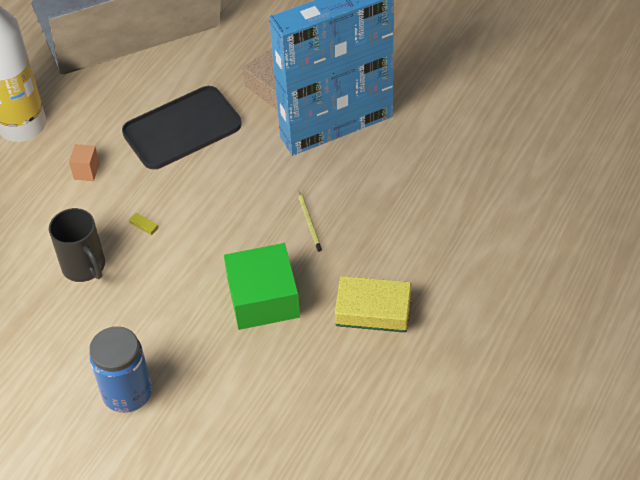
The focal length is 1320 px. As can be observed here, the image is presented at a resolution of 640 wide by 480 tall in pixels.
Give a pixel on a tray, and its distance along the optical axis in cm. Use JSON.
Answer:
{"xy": [181, 127], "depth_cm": 236.6}

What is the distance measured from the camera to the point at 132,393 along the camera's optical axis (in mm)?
1971

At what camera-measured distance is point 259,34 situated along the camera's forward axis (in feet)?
8.234

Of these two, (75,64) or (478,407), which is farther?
(75,64)

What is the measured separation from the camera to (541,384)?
6.615ft

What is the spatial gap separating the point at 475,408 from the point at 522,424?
0.242ft

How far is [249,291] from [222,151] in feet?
1.196

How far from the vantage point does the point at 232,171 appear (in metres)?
2.302

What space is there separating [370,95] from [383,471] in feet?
2.263

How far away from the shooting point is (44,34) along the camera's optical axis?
8.253 feet

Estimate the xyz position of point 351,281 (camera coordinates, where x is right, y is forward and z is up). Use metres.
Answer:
(0.050, 2.101, -0.066)

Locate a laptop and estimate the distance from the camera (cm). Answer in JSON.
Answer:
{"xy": [117, 27], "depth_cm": 238.5}

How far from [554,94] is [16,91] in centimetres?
95.1

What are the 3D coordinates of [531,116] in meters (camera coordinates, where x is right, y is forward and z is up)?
(0.377, 2.355, 0.220)

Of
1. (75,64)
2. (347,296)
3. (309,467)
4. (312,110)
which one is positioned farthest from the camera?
(75,64)

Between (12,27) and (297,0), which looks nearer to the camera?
(12,27)

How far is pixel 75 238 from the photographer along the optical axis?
7.174ft

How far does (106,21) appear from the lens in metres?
2.352

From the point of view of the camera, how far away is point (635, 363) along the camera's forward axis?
203.3 cm
